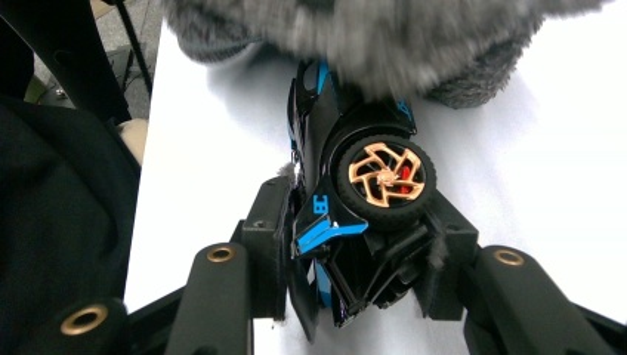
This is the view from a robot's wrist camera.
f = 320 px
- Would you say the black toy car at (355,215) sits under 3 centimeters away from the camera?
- no
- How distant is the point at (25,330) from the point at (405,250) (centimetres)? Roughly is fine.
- 22 centimeters
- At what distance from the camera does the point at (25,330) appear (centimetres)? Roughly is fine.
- 18 centimeters
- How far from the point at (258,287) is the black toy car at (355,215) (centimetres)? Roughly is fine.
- 3 centimeters
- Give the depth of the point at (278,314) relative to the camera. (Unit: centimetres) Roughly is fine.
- 7 centimeters
